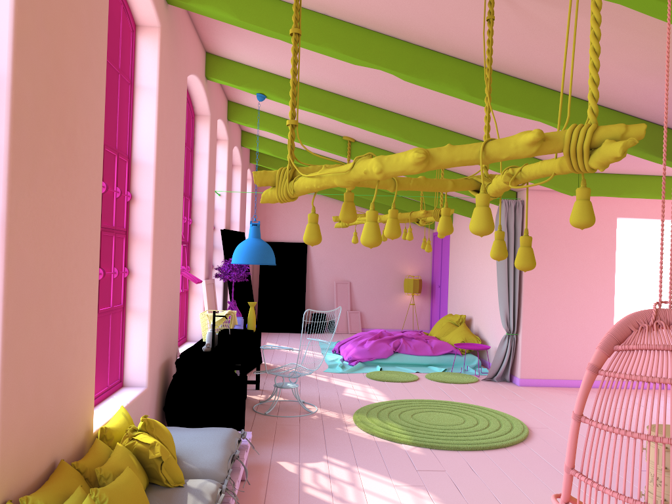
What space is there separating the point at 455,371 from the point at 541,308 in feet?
6.16

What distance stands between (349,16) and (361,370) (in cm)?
611

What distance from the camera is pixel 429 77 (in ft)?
15.8

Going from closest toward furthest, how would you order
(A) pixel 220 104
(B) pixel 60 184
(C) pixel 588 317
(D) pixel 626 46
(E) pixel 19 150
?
(E) pixel 19 150, (B) pixel 60 184, (D) pixel 626 46, (A) pixel 220 104, (C) pixel 588 317

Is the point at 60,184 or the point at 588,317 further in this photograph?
the point at 588,317

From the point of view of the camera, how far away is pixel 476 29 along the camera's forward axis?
425 cm

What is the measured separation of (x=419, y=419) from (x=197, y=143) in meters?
4.23

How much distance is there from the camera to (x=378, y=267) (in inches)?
575

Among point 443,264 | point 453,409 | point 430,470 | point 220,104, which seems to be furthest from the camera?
point 443,264

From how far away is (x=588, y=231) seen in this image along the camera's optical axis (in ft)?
28.6

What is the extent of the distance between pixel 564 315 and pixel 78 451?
24.0 ft

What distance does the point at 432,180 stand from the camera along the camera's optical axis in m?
3.48

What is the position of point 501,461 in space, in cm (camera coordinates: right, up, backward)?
(149, -184, -527)

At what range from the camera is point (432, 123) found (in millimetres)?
6832

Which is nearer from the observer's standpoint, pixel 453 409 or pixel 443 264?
pixel 453 409

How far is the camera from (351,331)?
1429cm

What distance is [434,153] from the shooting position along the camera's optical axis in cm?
245

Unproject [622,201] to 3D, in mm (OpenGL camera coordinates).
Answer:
(4310, 856, -8756)

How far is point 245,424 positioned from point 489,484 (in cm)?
265

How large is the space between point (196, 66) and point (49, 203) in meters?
3.91

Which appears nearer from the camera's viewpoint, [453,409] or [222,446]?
[222,446]

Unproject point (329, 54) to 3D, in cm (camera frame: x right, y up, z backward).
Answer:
(-6, 171, -486)

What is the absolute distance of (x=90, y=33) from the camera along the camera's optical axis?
3.14 meters
